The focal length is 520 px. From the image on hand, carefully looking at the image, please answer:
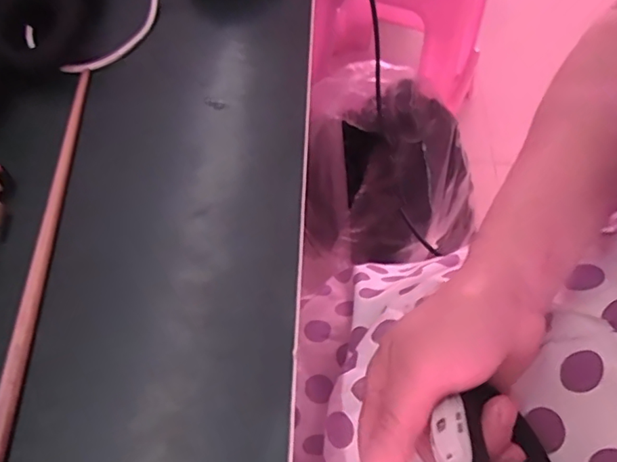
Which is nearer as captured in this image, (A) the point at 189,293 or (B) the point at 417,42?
(A) the point at 189,293

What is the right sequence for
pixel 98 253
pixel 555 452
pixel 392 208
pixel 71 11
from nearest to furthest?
pixel 555 452, pixel 71 11, pixel 98 253, pixel 392 208

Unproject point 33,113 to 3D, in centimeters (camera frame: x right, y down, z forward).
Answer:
(-18.0, -7.7, 33.4)

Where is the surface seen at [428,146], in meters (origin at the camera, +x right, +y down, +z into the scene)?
(0.230, -0.163, 1.001)

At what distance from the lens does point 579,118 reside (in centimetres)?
27.6

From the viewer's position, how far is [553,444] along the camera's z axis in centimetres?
25.1

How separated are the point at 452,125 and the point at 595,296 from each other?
78.9 cm

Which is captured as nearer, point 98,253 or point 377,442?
point 377,442

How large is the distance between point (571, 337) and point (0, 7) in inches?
15.69

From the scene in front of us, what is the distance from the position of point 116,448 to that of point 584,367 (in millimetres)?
395

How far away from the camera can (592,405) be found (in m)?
0.250

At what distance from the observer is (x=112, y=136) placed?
44.0cm

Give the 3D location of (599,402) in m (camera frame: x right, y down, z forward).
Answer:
(0.137, 0.081, 0.250)

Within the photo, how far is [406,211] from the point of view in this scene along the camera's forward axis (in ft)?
3.207

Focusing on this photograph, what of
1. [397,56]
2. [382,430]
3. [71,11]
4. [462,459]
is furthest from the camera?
[397,56]

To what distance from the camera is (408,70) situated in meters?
1.069

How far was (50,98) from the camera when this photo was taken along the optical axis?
0.343 meters

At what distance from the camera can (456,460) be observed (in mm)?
202

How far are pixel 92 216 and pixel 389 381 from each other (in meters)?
0.327

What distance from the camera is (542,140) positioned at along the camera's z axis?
28.4cm

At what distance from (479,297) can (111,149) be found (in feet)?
1.122

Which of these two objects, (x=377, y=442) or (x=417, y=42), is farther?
(x=417, y=42)

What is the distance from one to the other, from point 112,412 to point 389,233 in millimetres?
608
